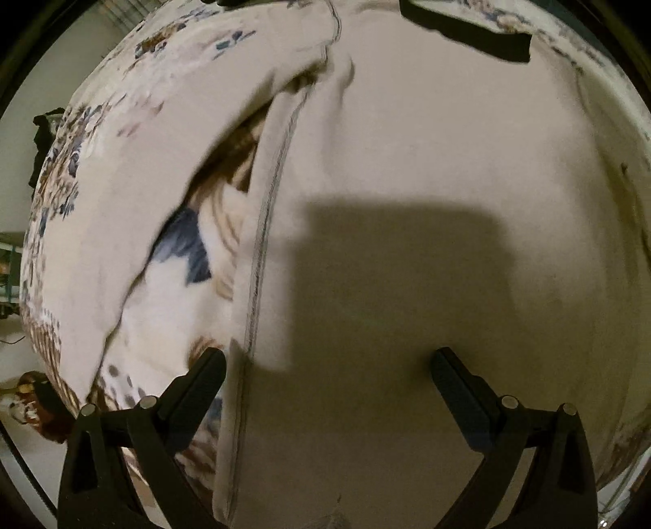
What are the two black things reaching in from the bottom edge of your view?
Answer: They are the two fingers of your gripper.
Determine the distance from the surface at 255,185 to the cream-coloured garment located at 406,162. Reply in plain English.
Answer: About 0.086 meters.
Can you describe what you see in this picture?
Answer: A wide-angle view looks down past two black gripper fingers at a plain cream garment spread over a floral-patterned cover, with a dark shadow falling across the garment.
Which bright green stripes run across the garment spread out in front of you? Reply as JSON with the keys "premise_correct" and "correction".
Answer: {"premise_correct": false, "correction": "The garment has no bright green stripes; it is a plain cream or beige colour."}
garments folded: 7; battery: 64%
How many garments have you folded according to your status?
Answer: You have folded 7 garments.
